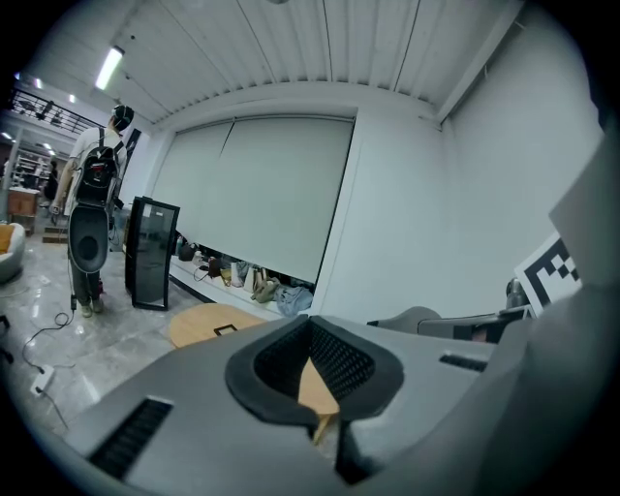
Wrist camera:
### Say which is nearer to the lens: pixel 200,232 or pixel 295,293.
Pixel 295,293.

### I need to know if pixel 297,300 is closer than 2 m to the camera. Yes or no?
Yes.

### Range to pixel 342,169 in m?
About 1.49 m.

